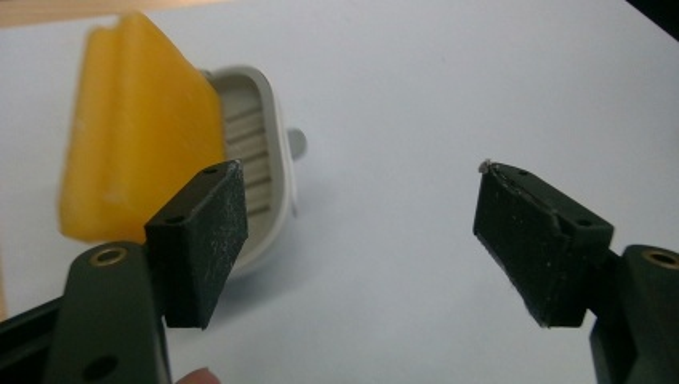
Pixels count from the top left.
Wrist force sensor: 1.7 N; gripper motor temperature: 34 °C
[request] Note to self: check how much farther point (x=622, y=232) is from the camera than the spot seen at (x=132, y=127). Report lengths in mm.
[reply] About 144 millimeters
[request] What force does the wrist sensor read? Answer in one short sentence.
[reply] The wrist force sensor reads 1.7 N.
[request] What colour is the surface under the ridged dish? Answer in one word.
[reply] White
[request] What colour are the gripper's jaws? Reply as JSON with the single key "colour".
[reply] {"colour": "black"}
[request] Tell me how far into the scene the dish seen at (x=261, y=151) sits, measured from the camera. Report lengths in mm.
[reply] About 202 millimeters
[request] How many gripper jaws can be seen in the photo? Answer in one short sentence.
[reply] Two gripper jaws can be seen.
